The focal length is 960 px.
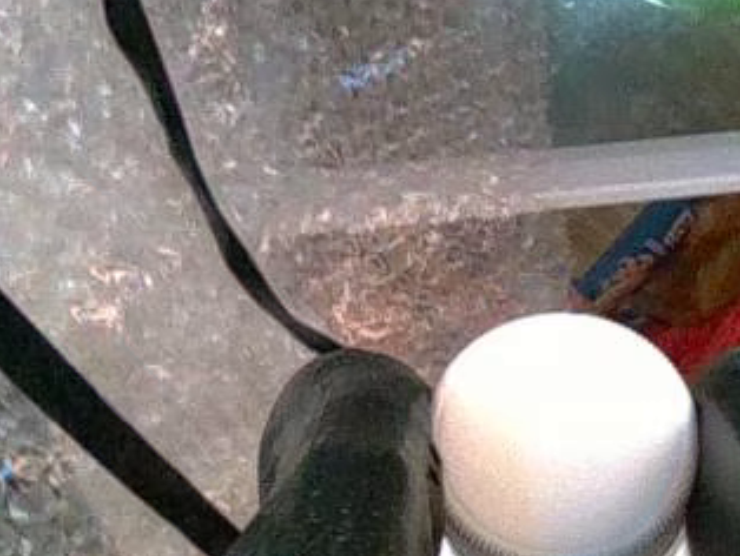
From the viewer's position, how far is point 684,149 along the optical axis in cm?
40.4

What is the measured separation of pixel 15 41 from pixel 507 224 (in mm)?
172

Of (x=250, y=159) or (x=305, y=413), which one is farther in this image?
(x=250, y=159)

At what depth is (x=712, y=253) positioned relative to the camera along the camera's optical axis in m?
0.487

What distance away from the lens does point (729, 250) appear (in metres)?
0.484

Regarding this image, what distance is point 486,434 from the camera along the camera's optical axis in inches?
3.54

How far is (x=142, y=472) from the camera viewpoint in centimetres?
22.6

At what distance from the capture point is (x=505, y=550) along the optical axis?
0.088 metres

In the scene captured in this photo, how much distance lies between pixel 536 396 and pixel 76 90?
0.144 metres

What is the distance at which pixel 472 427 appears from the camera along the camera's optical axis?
0.091 metres

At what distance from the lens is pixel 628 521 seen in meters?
0.085

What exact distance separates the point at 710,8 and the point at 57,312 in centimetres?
39.8

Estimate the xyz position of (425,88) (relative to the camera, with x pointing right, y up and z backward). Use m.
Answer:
(0.016, 0.053, -0.277)

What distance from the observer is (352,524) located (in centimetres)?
6.7

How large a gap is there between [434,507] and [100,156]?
0.143m

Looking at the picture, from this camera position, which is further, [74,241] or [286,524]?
[74,241]

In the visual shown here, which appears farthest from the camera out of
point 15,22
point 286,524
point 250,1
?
point 250,1

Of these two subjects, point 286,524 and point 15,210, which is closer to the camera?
point 286,524

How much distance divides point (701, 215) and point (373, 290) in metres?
0.257

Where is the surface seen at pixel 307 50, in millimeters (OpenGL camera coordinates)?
(-15, 58, -256)

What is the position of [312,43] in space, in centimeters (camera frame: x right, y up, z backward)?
(-1.4, 5.9, -25.6)

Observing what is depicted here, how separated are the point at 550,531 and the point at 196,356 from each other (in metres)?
0.157

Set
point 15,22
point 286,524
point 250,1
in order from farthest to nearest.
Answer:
point 250,1, point 15,22, point 286,524
